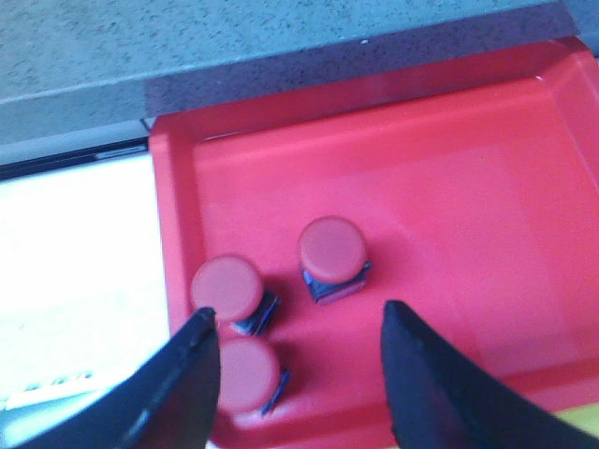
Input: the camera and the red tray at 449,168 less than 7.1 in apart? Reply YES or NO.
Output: NO
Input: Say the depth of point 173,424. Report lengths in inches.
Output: 2.9
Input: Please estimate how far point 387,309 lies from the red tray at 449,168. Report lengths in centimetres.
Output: 25.8
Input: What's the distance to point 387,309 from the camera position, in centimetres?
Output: 10.9
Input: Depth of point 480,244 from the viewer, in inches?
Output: 12.6
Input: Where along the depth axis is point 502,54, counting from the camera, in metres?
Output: 0.333
